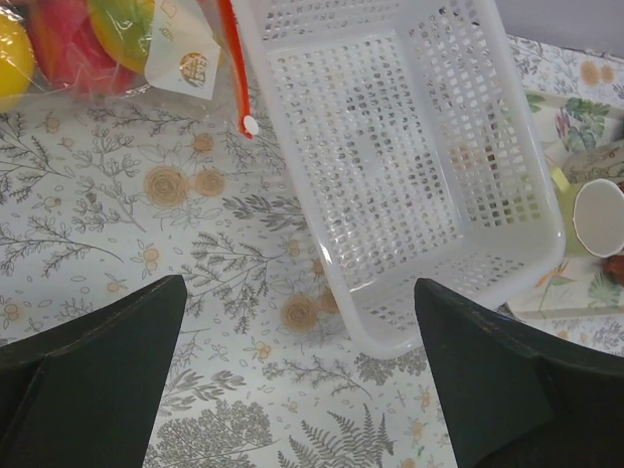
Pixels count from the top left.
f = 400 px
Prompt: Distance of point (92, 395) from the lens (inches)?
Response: Approx. 3.3 inches.

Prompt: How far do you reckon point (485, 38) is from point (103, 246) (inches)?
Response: Approx. 16.5 inches.

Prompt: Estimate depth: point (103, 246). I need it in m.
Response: Approx. 0.345 metres.

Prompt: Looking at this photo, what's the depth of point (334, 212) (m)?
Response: Approx. 0.432 metres.

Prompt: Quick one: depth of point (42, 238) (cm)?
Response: Approx. 32.8 centimetres.

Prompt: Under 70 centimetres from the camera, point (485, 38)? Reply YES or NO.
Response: YES.

